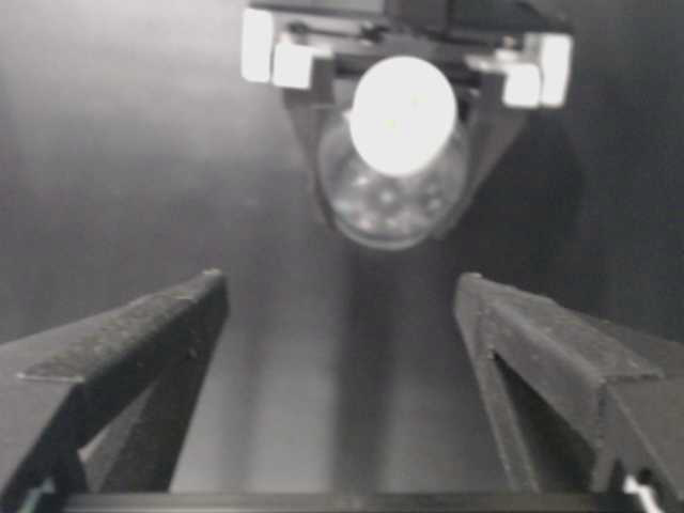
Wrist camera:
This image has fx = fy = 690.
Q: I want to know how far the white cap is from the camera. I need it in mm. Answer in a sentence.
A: The distance from the camera to the white cap is 229 mm.
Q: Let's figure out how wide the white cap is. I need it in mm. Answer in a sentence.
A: The breadth of the white cap is about 35 mm.
